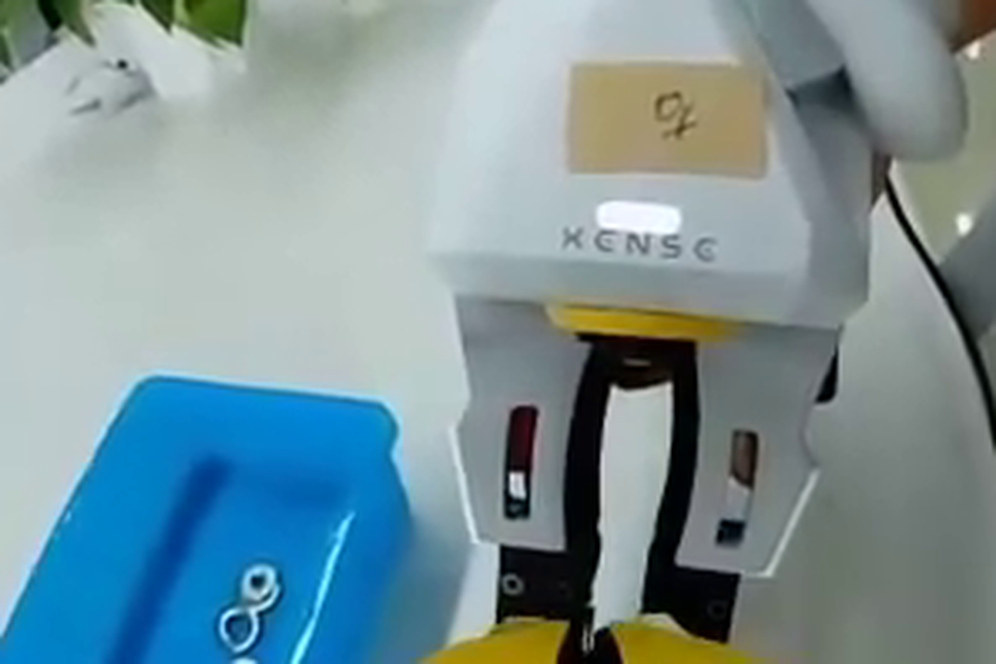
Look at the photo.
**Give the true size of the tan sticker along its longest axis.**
2.6 cm.

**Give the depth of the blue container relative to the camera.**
Somewhere near 27.2 cm.

